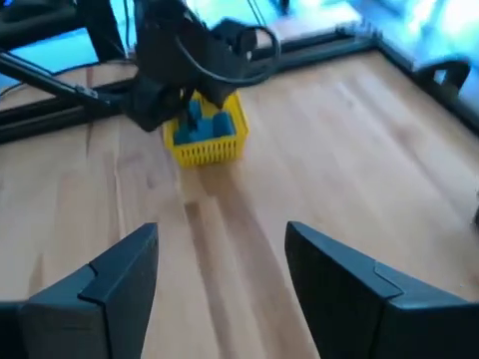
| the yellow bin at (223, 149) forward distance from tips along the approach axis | 343 mm |
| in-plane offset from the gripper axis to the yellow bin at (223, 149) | right 26 mm and down 63 mm |
